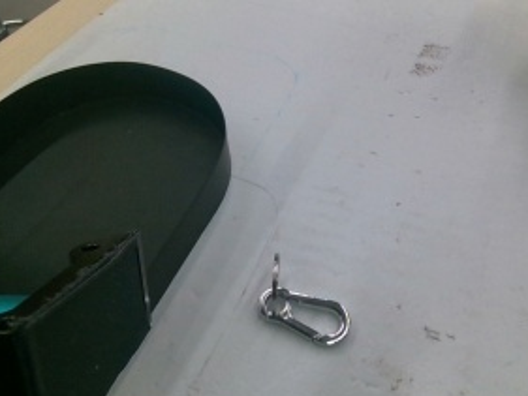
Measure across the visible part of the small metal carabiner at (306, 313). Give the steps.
True span ≈ 4.5 cm
Edge pixels: (272, 286), (340, 340)
Span in pixels = √((340 - 272)² + (340 - 286)²) = 87 px
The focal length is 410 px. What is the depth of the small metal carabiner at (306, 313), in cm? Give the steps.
Depth = focal length × true span / span in pixels = 410 × 4.5 / 87 = 21.2 cm
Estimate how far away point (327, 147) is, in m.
0.28
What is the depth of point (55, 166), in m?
0.27
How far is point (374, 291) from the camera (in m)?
0.22
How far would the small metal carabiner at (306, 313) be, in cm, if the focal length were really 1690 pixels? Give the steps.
Depth = focal length × true span / span in pixels = 1690 × 4.5 / 87 = 87.4 cm
